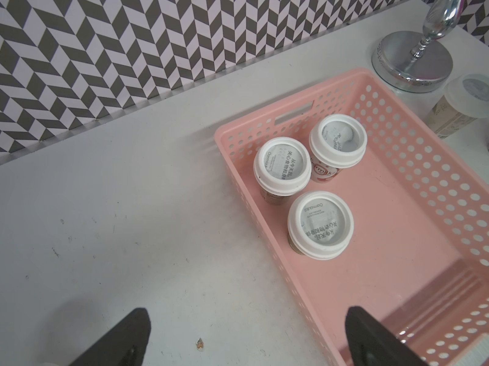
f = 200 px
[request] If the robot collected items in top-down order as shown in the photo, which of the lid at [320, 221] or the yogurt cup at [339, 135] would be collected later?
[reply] the lid
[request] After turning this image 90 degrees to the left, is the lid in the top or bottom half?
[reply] top
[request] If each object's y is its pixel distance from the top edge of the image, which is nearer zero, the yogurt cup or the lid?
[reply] the yogurt cup
